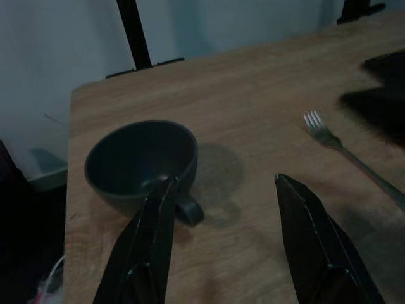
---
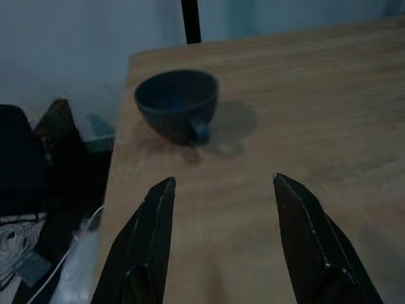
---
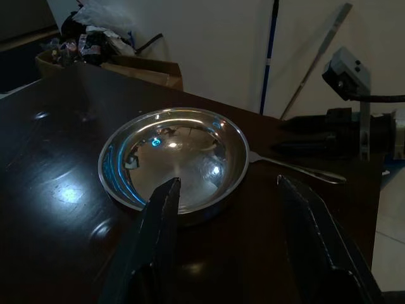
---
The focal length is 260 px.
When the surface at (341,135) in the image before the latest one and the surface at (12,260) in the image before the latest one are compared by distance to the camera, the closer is the surface at (341,135) in the image before the latest one.
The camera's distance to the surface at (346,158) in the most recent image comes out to 34.8 cm.
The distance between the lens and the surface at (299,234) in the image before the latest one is 8.2 cm.
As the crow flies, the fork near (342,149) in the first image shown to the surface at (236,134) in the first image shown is 12.4 cm.
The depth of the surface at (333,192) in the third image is 30.8 cm.
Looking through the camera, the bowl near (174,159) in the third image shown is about 32.9 cm away.
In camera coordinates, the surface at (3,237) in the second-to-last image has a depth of 96.9 cm.
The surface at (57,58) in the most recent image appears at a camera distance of 133.3 cm.
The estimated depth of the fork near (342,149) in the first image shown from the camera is 28.7 cm.
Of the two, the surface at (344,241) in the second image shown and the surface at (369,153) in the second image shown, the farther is the surface at (369,153) in the second image shown.
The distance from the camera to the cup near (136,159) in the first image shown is 25.9 cm.
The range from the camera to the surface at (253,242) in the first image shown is 21.6 cm.
